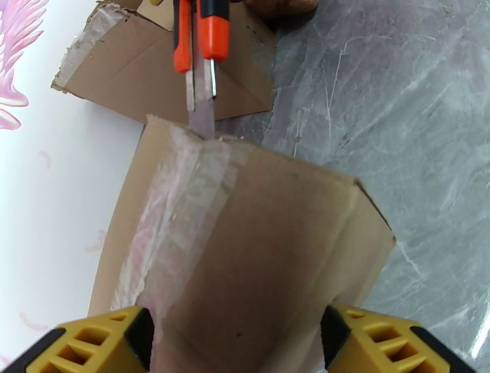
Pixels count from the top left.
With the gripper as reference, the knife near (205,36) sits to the left.
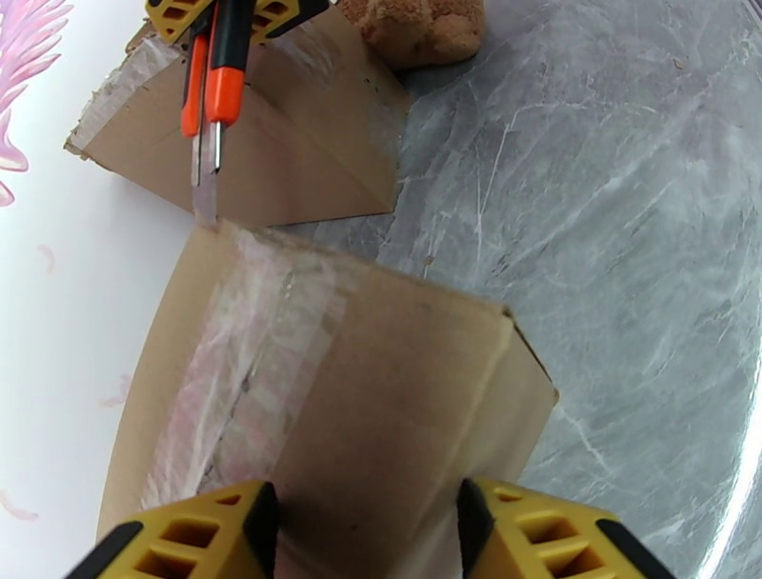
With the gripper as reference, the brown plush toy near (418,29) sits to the right.
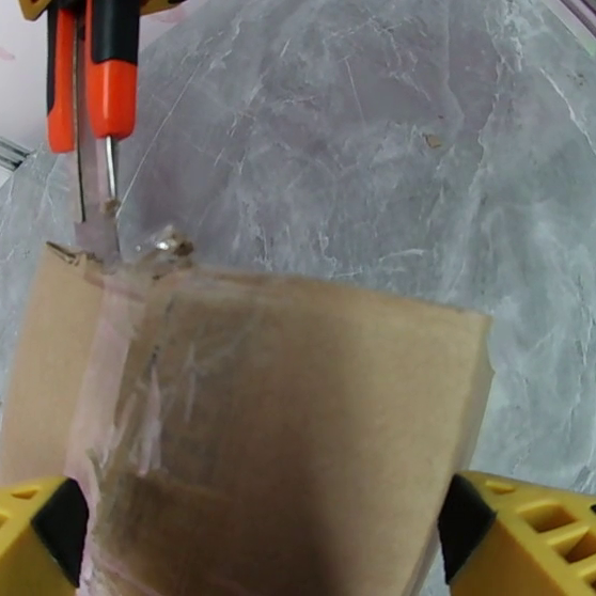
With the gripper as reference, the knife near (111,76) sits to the left.
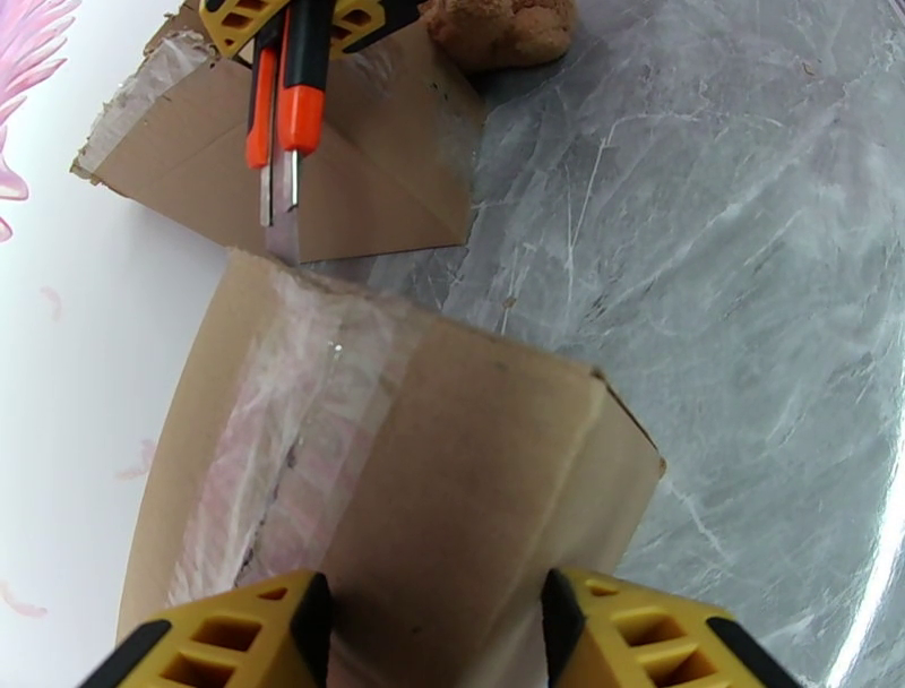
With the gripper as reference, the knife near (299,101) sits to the left.
